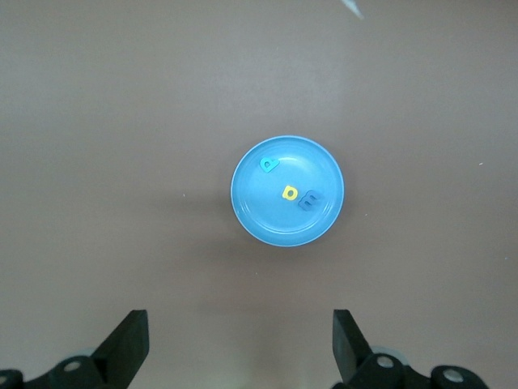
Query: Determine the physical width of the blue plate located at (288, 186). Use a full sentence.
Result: The blue plate located at (288, 186) is approximately 19.5 cm in width.
